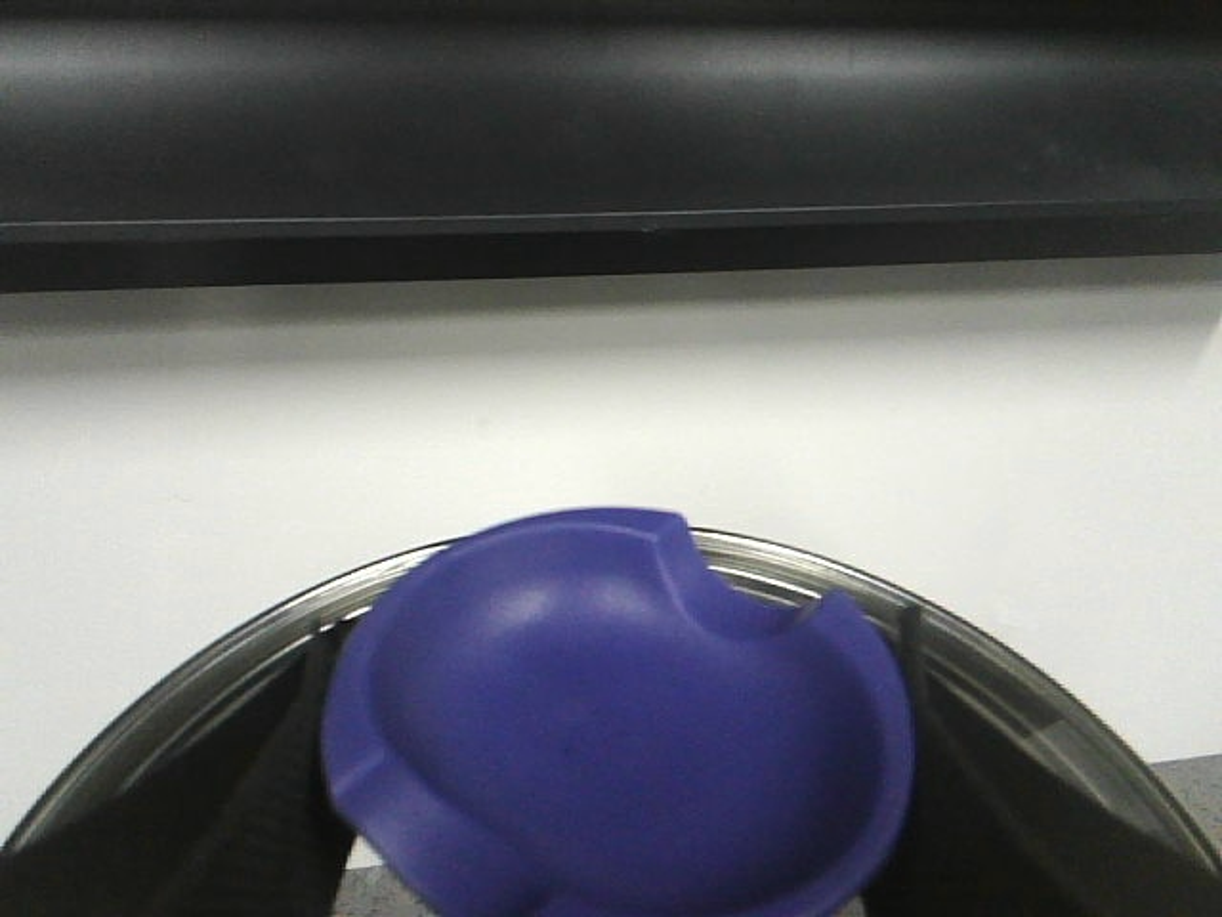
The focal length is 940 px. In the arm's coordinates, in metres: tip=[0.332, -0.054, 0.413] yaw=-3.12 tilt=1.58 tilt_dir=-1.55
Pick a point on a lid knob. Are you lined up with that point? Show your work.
Lid knob: pixel (611, 736)
Where the gripper would land if lowered vertically: (608, 688)
Offset right in the picture ≈ 0.000 m
Offset up in the picture ≈ -0.013 m
Picture right, in the arm's axes = (cos(yaw), sin(yaw)) = (cos(-3.12), sin(-3.12)) = (-1.000, -0.022)
Picture up, in the arm's axes = (-sin(yaw), cos(yaw)) = (0.022, -1.000)
Move = offset right * picture right + offset up * picture up = 0.000 * (-1.000, -0.022) + (-0.013) * (0.022, -1.000) = (0.000, 0.013) m
New position = tip + move = (0.332, -0.054) + (0.000, 0.013) = (0.332, -0.041) m
Distance to move = sqrt(0.000^2 + 0.013^2) = 0.013 m
Lined up (within 0.02 m)? 0.013 < 0.02, so yes
